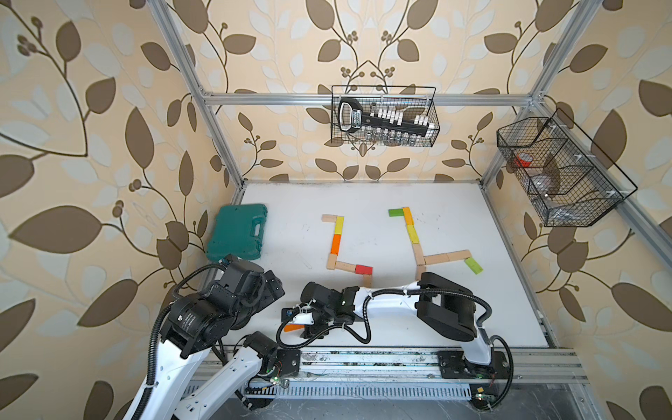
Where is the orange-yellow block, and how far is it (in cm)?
(407, 212), 110.1 cm
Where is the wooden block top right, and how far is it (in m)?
(435, 258), 0.966 m
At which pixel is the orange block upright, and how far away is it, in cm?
(335, 247), 99.8 cm
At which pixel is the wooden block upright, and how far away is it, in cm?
(460, 255), 97.8 cm
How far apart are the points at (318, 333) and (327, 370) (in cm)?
22.1
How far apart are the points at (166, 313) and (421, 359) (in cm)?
67.9
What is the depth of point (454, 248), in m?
1.001
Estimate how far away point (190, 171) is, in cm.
91.2
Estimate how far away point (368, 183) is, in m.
1.251
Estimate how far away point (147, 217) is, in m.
0.709
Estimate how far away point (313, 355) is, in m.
0.773
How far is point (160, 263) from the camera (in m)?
0.757
